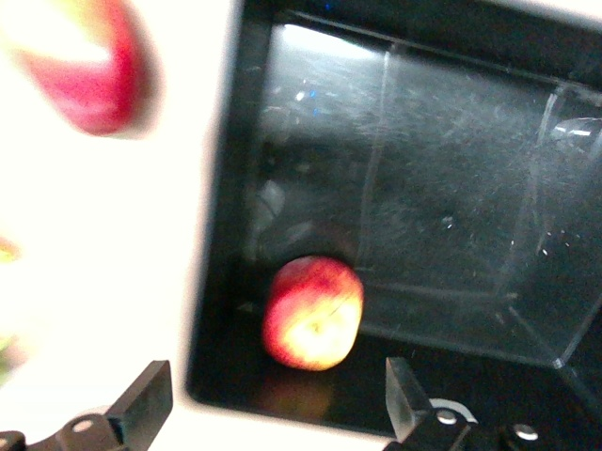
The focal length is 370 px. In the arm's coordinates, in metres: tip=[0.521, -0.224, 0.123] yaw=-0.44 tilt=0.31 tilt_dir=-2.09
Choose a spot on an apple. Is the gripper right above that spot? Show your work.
Apple: pixel (312, 312)
Going straight down, the gripper lands at: (291, 269)
Offset right in the image ≈ 0.014 m
Offset up in the image ≈ -0.016 m
Image right, in the arm's axes = (cos(yaw), sin(yaw)) = (cos(-0.44), sin(-0.44)) = (0.905, -0.426)
Image up, in the arm's axes = (-sin(yaw), cos(yaw)) = (0.426, 0.905)
Move = offset right × image right + offset up × image up = 0.014 × (0.905, -0.426) + (-0.016) × (0.426, 0.905) = (0.006, -0.020) m
New position = tip + move = (0.521, -0.224) + (0.006, -0.020) = (0.527, -0.244) m
Length of the move = √(0.006² + (-0.020)²) = 0.021 m
Lined up (within 0.02 m)? 0.021 ≥ 0.02, so no
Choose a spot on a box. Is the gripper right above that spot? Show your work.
Box: pixel (451, 188)
Going straight down, the gripper lands at: (291, 269)
Offset right in the image ≈ 0.115 m
Offset up in the image ≈ 0.044 m
Image right, in the arm's axes = (cos(yaw), sin(yaw)) = (cos(-0.44), sin(-0.44)) = (0.905, -0.426)
Image up, in the arm's axes = (-sin(yaw), cos(yaw)) = (0.426, 0.905)
Move = offset right × image right + offset up × image up = 0.115 × (0.905, -0.426) + 0.044 × (0.426, 0.905) = (0.123, -0.009) m
New position = tip + move = (0.521, -0.224) + (0.123, -0.009) = (0.644, -0.233) m
Length of the move = √(0.123² + (-0.009)²) = 0.123 m
Lined up (within 0.02 m)? 0.123 ≥ 0.02, so no
